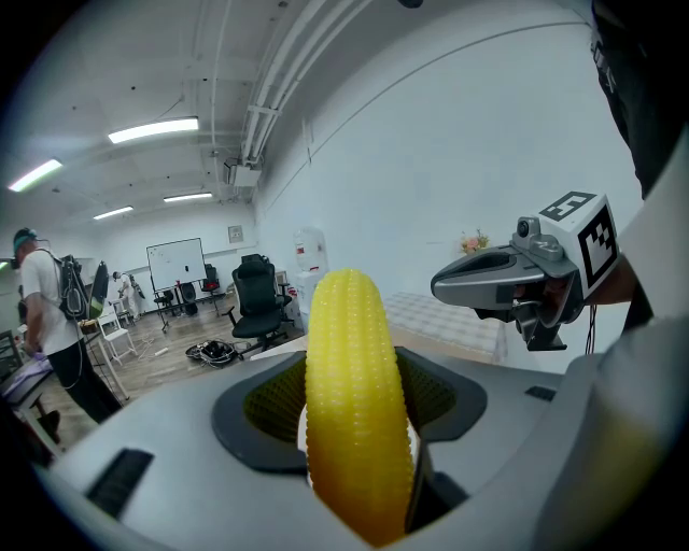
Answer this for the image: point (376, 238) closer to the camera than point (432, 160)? No
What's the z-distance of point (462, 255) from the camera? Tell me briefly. Roughly 2.3 ft.
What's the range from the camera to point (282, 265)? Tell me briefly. Looks like 10.3 ft.
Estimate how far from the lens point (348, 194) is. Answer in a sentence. It's roughly 4.2 ft from the lens.
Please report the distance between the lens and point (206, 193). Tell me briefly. Depth: 9.9 ft.
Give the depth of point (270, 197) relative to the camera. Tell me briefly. 10.2 ft from the camera.
